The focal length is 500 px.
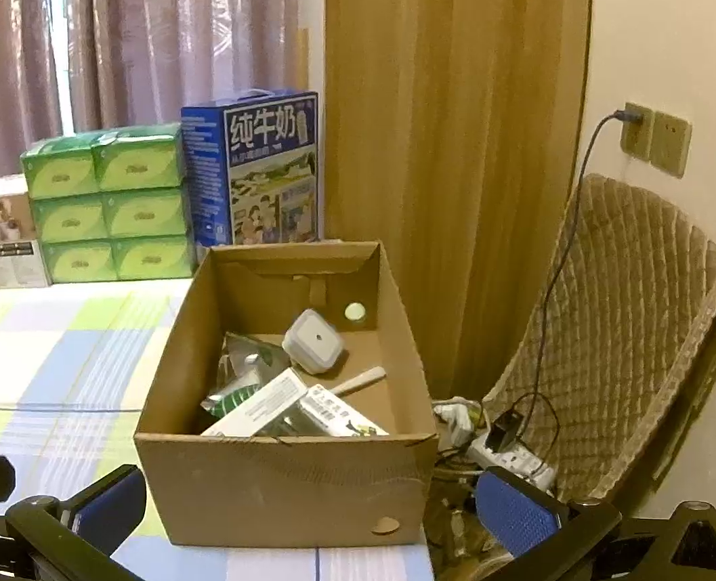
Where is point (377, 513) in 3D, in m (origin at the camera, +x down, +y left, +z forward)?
(0.170, -0.017, 0.363)

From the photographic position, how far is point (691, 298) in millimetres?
566

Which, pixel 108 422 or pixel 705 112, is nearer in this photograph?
pixel 108 422

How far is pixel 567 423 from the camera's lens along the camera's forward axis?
822mm

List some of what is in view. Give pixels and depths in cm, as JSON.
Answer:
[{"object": "long white carton", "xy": [259, 412], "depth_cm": 37.2}, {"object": "blue milk carton", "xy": [256, 172], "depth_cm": 75.9}, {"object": "cardboard box", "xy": [286, 477], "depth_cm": 33.5}]

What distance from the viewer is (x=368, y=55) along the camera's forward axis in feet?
2.634

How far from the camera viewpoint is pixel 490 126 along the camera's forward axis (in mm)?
893

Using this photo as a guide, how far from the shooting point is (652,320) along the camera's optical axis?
0.647 meters

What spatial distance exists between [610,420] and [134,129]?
2.827 ft

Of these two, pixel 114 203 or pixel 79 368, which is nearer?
pixel 79 368

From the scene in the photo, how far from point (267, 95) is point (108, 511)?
2.661ft

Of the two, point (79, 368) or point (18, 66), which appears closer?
point (79, 368)

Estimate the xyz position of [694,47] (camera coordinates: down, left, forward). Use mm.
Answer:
(-374, -503, 568)

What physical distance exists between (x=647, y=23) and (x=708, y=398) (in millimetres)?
595

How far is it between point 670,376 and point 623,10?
2.046ft

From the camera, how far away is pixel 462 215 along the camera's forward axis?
96.7 cm

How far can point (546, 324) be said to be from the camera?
0.934 metres

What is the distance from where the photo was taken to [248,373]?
1.629ft
